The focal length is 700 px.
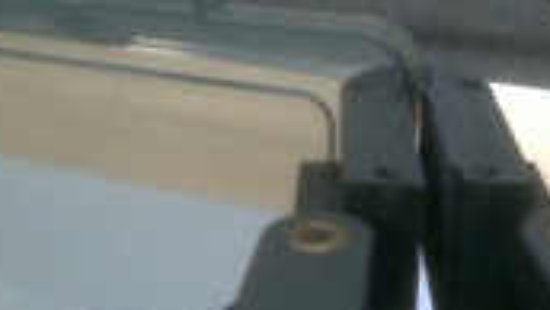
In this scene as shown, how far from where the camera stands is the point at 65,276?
0.191 m

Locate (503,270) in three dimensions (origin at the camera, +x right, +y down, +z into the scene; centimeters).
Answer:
(2.6, 1.3, 7.8)

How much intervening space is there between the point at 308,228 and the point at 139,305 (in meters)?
0.123

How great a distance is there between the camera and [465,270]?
0.259 ft

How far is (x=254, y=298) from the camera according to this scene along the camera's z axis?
63 millimetres

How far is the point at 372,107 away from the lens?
0.312 feet

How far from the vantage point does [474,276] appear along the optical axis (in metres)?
0.079

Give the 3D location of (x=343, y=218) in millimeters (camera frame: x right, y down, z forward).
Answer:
(7, 6, 73)

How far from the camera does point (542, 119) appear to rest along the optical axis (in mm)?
307

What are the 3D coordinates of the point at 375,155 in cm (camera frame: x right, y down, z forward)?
(1.2, 0.0, 8.3)

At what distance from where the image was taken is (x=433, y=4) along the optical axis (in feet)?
4.585

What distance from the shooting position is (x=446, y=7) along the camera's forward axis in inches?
54.35

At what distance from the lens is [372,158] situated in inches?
3.24
